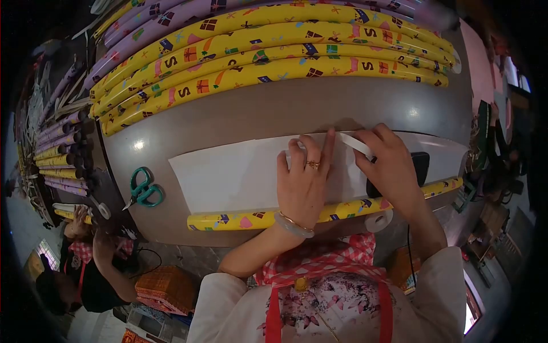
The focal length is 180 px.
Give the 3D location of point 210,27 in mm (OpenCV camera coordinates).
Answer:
(-76, -175, 148)

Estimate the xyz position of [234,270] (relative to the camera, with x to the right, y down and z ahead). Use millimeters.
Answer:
(-70, 175, 273)

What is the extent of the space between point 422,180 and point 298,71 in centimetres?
33.6

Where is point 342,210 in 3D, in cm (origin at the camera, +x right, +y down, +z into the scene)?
(12.1, 6.8, 28.8)

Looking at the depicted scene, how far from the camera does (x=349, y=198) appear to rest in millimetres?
300

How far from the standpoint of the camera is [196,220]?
11.71 inches

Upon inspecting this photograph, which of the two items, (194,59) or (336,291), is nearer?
(194,59)

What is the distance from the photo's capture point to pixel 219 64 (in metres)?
0.193

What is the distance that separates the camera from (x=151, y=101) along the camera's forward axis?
0.206m

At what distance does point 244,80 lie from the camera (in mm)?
204

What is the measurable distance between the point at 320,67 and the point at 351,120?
10.2 cm

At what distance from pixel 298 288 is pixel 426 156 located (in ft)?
1.153

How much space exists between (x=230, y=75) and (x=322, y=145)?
0.161m

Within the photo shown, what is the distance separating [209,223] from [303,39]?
1.061ft

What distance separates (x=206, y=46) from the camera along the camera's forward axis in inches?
6.23

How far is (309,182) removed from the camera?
23.0 cm

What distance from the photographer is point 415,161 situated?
0.875 ft

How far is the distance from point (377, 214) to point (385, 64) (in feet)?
0.948

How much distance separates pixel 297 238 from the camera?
23.5cm
